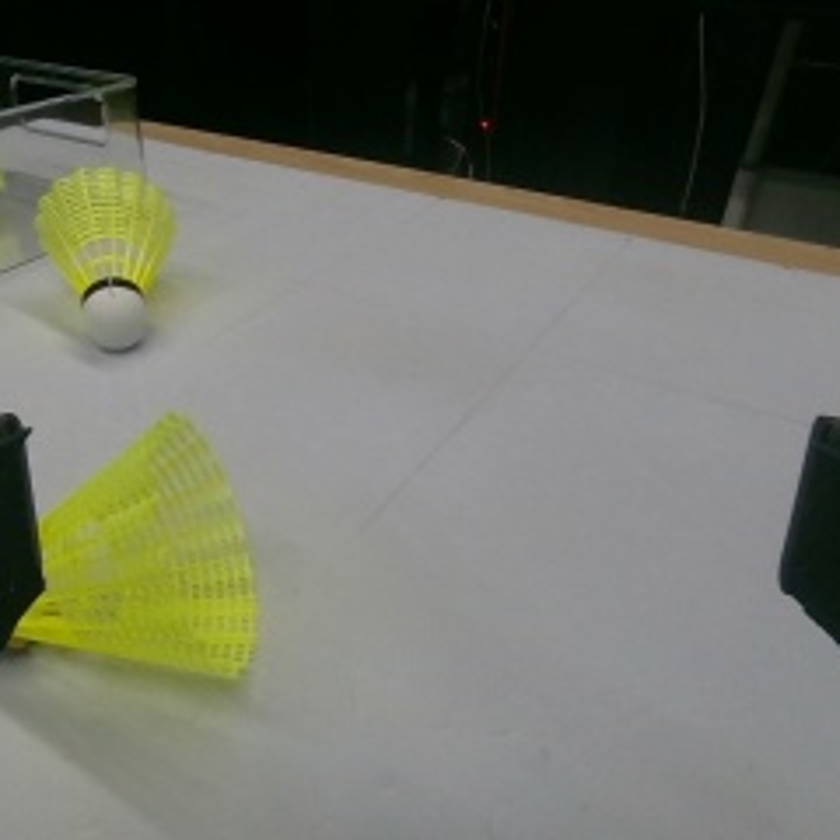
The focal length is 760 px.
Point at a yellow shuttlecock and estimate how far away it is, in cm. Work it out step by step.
Location: (148, 603)
Edge pixels: (130, 660), (177, 416)
Size in pixels = √((177 - 130)² + (660 - 416)²) = 248 px
Physical size ≈ 6.0 cm
Depth = focal length × physical size / size in pixels = 760 × 6.0 / 248 = 18.4 cm
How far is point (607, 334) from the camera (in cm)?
32.7
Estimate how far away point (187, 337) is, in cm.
32.9
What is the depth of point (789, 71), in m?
1.376
